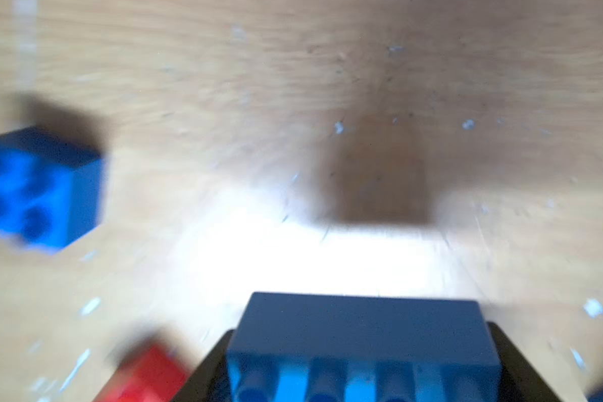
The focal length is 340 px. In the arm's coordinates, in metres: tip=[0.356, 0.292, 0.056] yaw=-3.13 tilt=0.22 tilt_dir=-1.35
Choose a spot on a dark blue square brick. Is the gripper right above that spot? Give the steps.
Dark blue square brick: at (35, 176)
Where the gripper would land: (350, 346)
Error right in the image ~ -0.109 m
Error up in the image ~ 0.036 m
Image right, in the arm's axes = (cos(yaw), sin(yaw)) = (cos(-3.13), sin(-3.13)) = (-1.000, -0.012)
Image up, in the arm's axes = (-sin(yaw), cos(yaw)) = (0.012, -1.000)
Move = error right * image right + error up * image up = -0.109 * (-1.000, -0.012) + 0.036 * (0.012, -1.000) = (0.109, -0.035) m
Goal = tip + move = (0.356, 0.292) + (0.109, -0.035) = (0.465, 0.257) m
Length of the move = sqrt(0.109**2 + (-0.035)**2) = 0.114 m
Lined up (within 0.02 m)? 0.114 >= 0.02, so no
